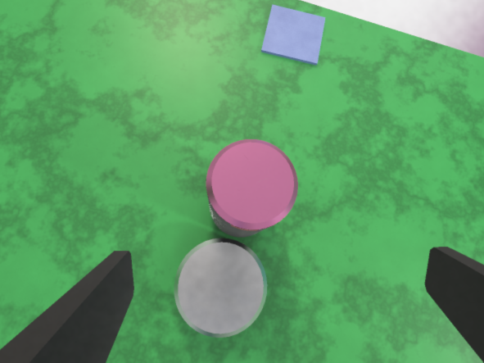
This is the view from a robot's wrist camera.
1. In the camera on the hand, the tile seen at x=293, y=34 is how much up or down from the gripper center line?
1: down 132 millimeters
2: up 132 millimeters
2: up 132 millimeters
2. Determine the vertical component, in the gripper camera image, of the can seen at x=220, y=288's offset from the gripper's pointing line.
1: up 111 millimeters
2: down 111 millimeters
2: down 111 millimeters
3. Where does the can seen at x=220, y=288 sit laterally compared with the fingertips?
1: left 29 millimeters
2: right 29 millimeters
1: left 29 millimeters
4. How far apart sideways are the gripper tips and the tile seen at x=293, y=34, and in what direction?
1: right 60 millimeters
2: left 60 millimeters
1: right 60 millimeters
